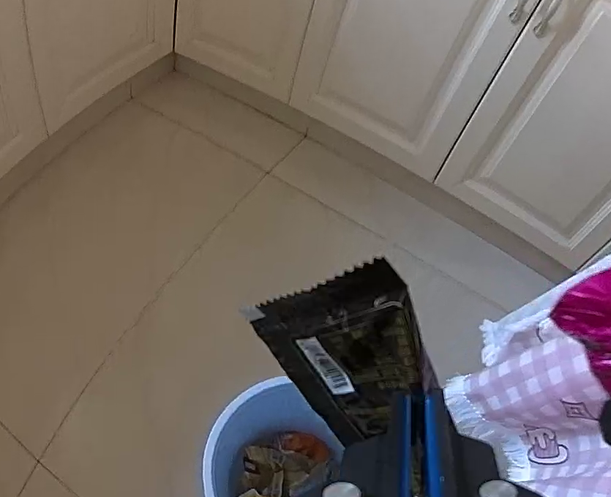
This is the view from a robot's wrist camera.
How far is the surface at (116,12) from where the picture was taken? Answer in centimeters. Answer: Looking through the camera, the surface at (116,12) is about 89.0 centimeters away.
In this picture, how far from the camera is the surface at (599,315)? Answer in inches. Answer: Along the camera's viewing axis, the surface at (599,315) is 4.5 inches out.
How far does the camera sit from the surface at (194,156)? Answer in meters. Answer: From where the picture was taken, the surface at (194,156) is about 1.055 meters away.
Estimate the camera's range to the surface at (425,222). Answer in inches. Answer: The z-distance from the camera to the surface at (425,222) is 41.2 inches.
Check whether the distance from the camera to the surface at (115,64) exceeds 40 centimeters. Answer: Yes.
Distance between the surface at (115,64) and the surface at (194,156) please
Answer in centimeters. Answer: From the surface at (115,64) to the surface at (194,156) it is 33.2 centimeters.
